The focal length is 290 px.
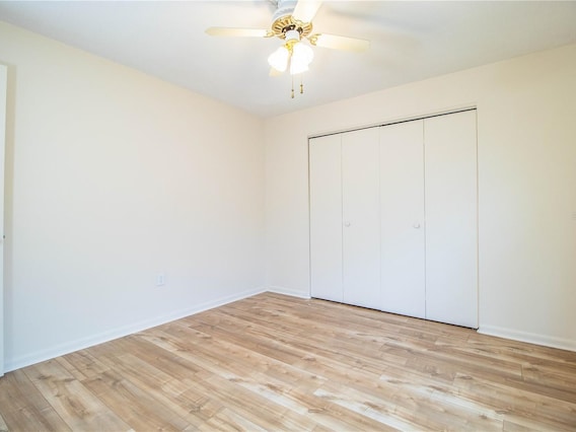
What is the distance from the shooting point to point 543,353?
2.26m

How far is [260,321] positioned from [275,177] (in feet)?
6.49

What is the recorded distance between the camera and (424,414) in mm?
1572

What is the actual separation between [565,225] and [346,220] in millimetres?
1903

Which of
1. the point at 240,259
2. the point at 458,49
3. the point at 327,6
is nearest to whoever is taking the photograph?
the point at 327,6

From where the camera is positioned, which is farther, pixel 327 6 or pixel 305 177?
pixel 305 177

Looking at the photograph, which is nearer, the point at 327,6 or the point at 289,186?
the point at 327,6

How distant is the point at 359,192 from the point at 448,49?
1560 millimetres

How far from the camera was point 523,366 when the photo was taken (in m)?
2.07

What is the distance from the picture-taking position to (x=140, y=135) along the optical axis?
275 cm

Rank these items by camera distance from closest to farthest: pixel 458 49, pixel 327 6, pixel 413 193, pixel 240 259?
pixel 327 6, pixel 458 49, pixel 413 193, pixel 240 259

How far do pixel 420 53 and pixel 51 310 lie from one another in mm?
3570

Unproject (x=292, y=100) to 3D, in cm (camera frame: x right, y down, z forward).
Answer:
(5, -137, 348)

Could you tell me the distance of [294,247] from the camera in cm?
394

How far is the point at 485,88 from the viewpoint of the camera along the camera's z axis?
2651mm

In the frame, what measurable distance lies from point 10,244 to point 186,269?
146 cm

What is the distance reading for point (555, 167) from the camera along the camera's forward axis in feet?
7.75

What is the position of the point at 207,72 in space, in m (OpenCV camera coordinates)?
(-0.76, -1.34, 2.73)

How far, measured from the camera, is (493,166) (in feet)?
8.55

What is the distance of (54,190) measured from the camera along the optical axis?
7.28 ft

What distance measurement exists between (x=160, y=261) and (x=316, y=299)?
1947 millimetres

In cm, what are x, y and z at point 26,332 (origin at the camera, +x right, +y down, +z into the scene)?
(-189, 84, 209)
